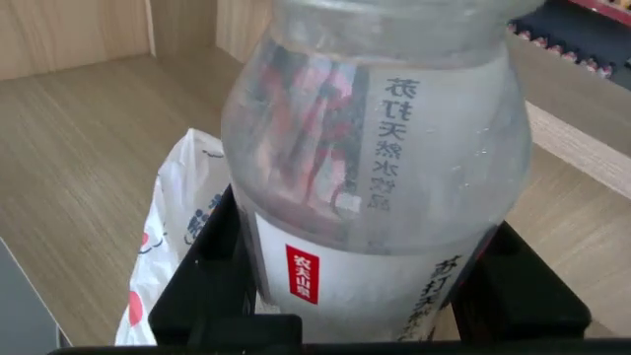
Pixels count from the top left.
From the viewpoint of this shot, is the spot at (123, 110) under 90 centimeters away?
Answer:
Yes.
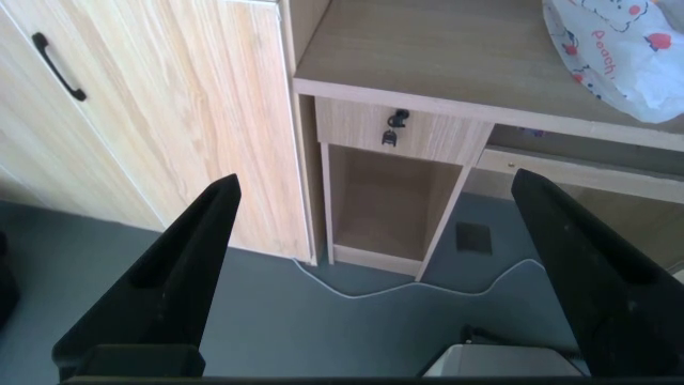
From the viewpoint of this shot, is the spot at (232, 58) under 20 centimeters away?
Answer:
No.
